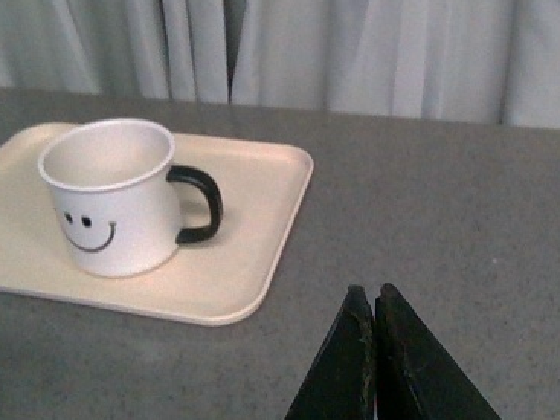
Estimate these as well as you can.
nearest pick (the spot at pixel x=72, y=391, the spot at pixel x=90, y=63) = spot at pixel x=72, y=391
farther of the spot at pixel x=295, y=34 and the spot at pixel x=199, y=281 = spot at pixel x=295, y=34
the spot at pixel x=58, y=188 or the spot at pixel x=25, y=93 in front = spot at pixel x=58, y=188
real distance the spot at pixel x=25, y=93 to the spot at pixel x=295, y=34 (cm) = 34.8
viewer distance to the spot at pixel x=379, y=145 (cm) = 60.7
